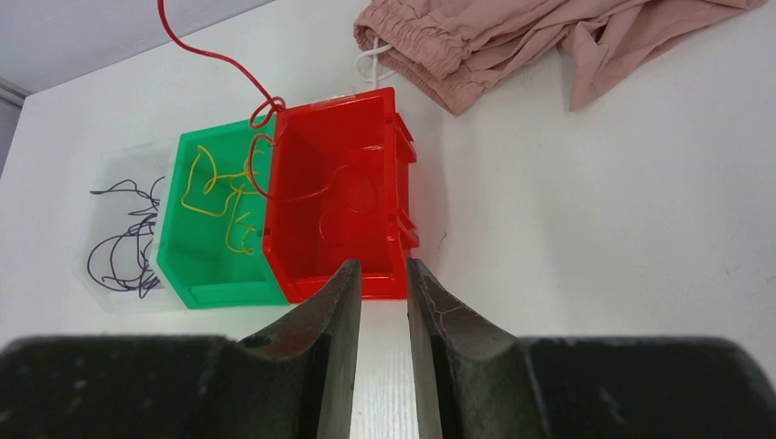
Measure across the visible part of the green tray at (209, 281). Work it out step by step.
Actual size ≈ 18.0 cm
Opposite edges: (211, 128), (223, 305)
Size in the image = sqrt((223 - 211)^2 + (305 - 128)^2) = 177 px
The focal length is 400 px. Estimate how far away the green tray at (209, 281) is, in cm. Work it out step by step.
Depth = focal length * actual size / size in the image = 400 * 18.0 / 177 = 40.7 cm
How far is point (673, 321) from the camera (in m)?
0.288
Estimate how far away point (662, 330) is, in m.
0.289
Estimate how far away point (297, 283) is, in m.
0.352
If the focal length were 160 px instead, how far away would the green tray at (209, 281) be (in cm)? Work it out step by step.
Depth = focal length * actual size / size in the image = 160 * 18.0 / 177 = 16.3 cm
